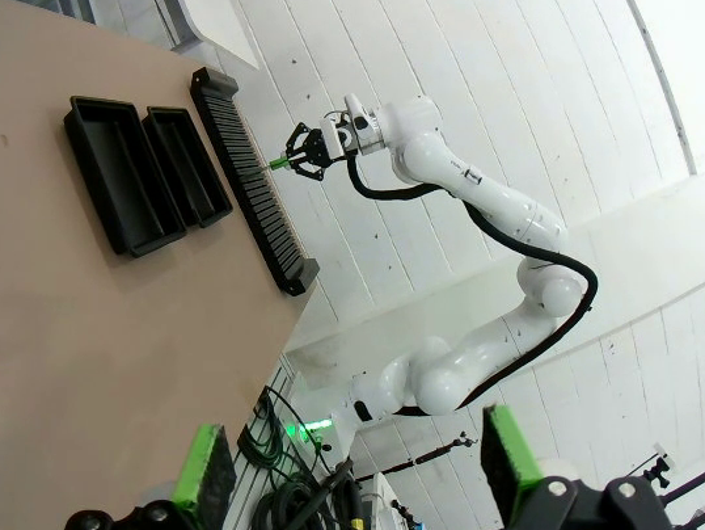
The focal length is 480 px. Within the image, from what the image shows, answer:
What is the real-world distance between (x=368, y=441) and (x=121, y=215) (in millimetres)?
2131

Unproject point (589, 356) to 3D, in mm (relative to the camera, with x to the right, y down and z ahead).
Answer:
(1181, 452, 2137)

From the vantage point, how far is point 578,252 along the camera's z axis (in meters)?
1.98

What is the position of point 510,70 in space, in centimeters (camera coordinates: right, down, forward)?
(68.6, -86.0, 188.5)

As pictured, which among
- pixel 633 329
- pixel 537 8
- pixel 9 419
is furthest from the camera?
pixel 633 329

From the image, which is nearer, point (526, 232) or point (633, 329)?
point (526, 232)

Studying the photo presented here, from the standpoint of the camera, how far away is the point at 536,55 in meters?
1.85

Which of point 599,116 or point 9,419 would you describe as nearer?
point 9,419

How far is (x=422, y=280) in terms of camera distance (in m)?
2.11

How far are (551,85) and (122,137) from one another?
1.88 m

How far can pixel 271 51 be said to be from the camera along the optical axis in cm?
198.9

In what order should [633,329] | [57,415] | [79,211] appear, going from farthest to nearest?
[633,329] → [79,211] → [57,415]

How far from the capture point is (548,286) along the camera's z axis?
2.926ft

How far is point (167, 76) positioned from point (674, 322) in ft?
7.97

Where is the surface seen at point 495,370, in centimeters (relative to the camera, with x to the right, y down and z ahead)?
(31.3, 23.0, 98.6)

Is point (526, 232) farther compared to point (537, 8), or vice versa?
point (537, 8)

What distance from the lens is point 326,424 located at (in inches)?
40.06

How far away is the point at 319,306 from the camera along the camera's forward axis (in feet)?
7.24

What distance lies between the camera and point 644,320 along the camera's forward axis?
2050 mm

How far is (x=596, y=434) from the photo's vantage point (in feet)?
7.34

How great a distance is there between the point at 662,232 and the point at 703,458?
1.56 metres

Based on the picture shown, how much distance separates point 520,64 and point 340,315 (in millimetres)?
1411

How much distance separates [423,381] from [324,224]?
4.088 feet
